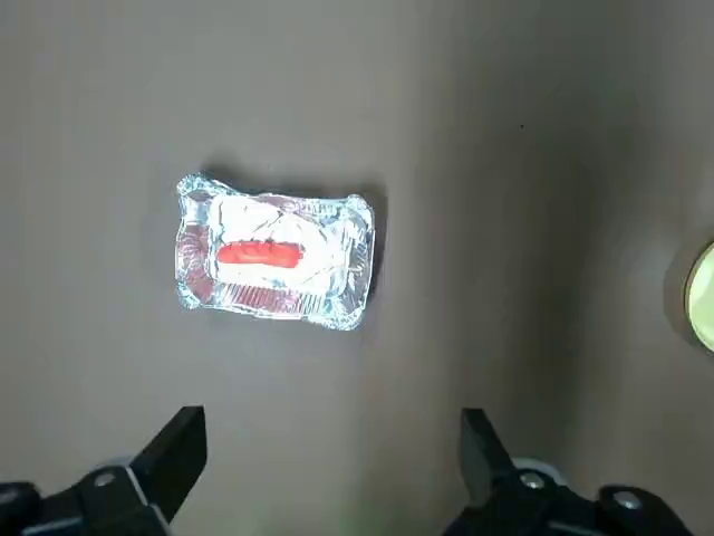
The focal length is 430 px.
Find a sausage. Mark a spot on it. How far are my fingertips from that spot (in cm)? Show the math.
Where the fingertips would meet: pixel (336, 414), depth: about 15.6 cm
Sausage: pixel (258, 252), depth: about 51.6 cm
Ahead = object depth - fingertip depth = 51.6 - 15.6 = 36.0 cm
Right of the fingertips: about -11.2 cm
Down from the fingertips: about -7.6 cm
Total distance = sqrt(ahead^2 + right^2 + down^2) = sqrt(36.0^2 + (-11.2)^2 + (-7.6)^2) = 38.5 cm
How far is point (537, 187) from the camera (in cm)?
51.3
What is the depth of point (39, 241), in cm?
53.4
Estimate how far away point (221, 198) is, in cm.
49.2
